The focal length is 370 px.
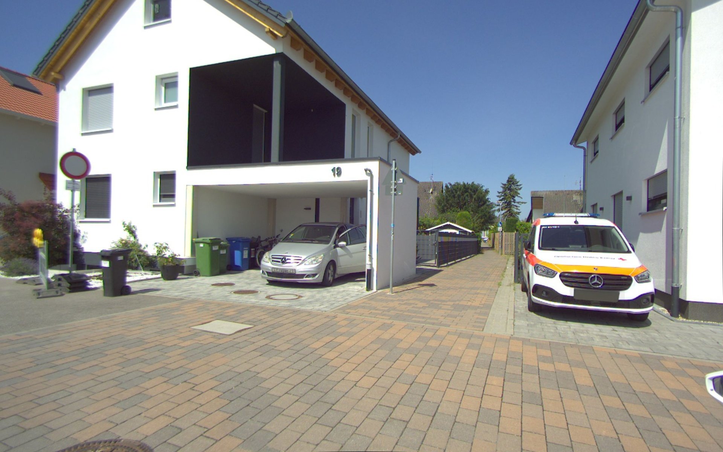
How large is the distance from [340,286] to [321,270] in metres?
0.71

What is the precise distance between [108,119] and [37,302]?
748cm

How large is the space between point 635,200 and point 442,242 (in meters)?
8.75

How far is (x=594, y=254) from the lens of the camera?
20.0ft

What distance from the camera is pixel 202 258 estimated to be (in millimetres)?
10566

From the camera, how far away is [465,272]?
13170 millimetres

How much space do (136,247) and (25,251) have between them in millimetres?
3683

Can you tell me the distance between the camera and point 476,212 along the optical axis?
36603 mm

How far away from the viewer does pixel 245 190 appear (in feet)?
41.4

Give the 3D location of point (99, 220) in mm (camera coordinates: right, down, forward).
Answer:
(-8655, -243, 12105)

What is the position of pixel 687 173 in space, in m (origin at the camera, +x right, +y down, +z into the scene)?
(5.59, -0.91, 6.41)

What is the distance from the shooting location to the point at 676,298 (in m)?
6.65

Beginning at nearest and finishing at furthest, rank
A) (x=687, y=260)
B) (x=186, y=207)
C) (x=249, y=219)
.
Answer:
(x=687, y=260) < (x=186, y=207) < (x=249, y=219)

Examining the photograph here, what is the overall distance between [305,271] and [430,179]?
51163mm

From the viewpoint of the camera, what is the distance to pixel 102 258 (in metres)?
7.40

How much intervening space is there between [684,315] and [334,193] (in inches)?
390

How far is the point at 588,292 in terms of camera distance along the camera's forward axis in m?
5.81

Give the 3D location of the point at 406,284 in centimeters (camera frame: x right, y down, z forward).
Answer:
(109, 137, 953)

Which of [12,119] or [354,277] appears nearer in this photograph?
[354,277]

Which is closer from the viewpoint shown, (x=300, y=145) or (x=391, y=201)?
(x=391, y=201)

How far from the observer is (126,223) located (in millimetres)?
11528

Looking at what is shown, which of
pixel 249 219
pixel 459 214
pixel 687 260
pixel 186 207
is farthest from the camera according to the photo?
pixel 459 214
